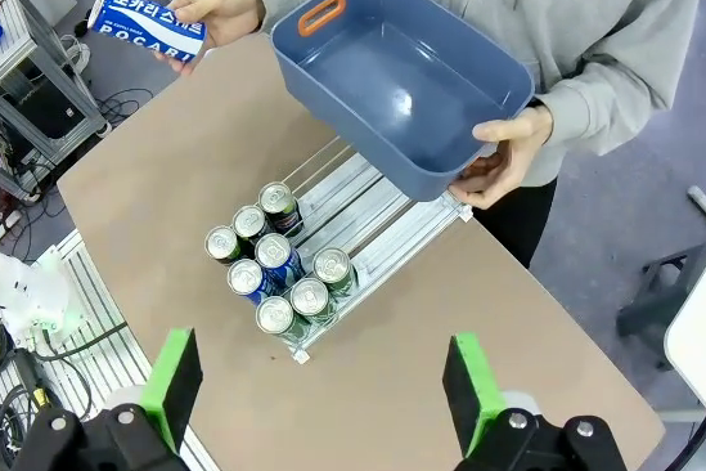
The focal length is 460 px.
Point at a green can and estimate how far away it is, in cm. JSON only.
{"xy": [277, 318], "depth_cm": 61.2}
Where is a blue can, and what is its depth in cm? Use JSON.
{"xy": [130, 18], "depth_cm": 44.4}
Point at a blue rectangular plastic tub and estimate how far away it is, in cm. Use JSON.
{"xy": [380, 61], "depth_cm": 60.9}
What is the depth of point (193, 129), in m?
0.935
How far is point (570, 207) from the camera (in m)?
1.628
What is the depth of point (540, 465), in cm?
8.4
